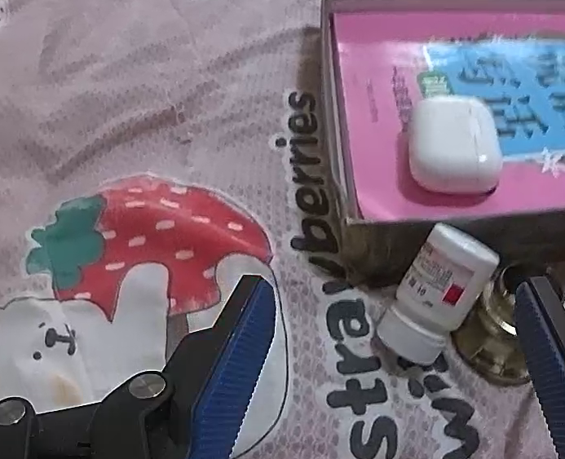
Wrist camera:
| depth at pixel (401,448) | 163mm. |
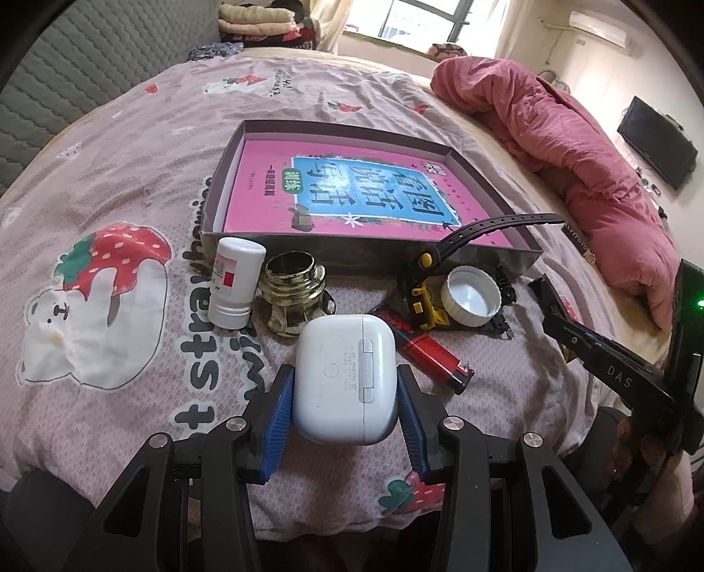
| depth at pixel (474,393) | 169mm. |
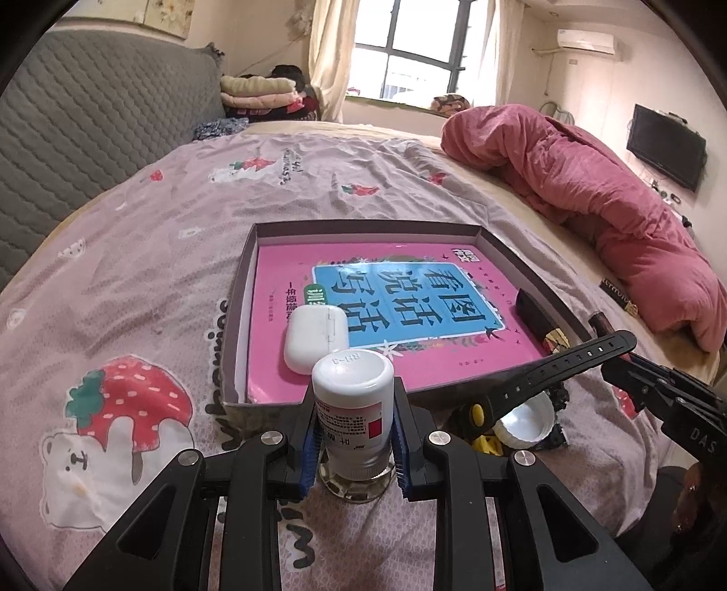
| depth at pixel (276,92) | 1322mm. |
